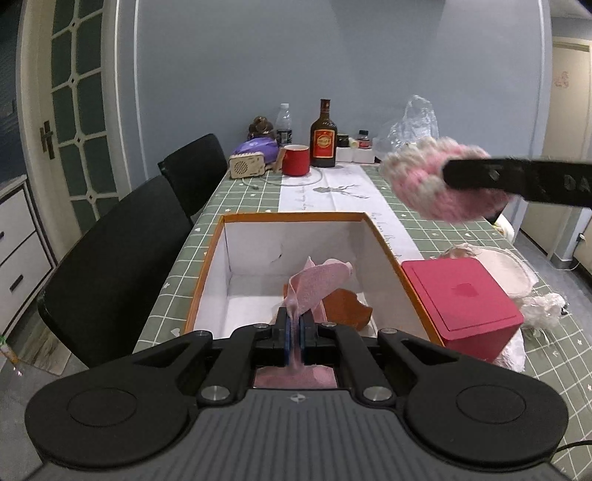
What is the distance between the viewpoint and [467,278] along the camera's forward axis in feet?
0.870

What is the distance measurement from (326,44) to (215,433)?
45.78 inches

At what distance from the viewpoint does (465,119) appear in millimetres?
1010

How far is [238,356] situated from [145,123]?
4.104 feet

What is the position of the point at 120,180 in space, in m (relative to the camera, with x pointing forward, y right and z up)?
(1.156, -0.884, 0.335)

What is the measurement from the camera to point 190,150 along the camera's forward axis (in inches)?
29.80

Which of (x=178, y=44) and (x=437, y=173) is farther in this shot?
(x=178, y=44)

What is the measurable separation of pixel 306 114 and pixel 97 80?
3.556ft

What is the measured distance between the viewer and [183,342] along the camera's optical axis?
0.281 feet

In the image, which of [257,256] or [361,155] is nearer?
[257,256]

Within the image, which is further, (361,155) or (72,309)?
(361,155)

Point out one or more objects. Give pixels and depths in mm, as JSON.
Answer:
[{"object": "orange scrap", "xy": [346, 309], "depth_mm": 346}, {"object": "thin pink cloth", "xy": [318, 285], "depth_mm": 139}, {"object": "red box", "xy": [463, 300], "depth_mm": 235}, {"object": "open box", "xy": [207, 266], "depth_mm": 295}]

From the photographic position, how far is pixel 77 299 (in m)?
0.253

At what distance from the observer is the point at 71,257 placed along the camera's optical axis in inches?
10.84

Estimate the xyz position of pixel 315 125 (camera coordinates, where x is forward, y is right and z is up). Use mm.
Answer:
(894, 64, 421)

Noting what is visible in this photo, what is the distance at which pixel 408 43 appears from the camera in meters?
0.840

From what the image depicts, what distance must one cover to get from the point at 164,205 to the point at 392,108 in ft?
3.152

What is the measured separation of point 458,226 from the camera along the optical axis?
62.1 cm
